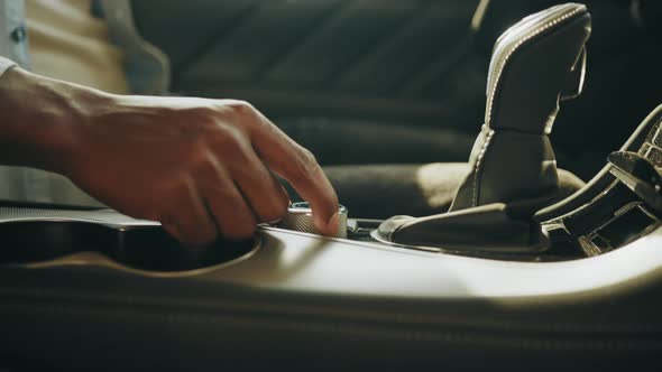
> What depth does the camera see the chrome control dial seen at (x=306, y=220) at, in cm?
Around 43.3 cm.
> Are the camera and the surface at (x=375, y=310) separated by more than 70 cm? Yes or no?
No.
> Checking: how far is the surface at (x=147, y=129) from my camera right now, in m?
Around 0.368 m.
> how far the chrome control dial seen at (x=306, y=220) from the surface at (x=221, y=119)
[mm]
Around 101 mm.
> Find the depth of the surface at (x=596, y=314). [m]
Around 0.327 m.
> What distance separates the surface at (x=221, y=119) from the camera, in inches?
Around 14.5 in.
